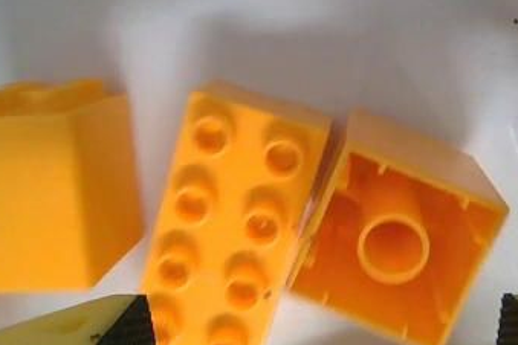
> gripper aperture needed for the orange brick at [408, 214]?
3.2 centimeters
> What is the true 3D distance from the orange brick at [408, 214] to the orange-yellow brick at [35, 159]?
7.4 centimeters
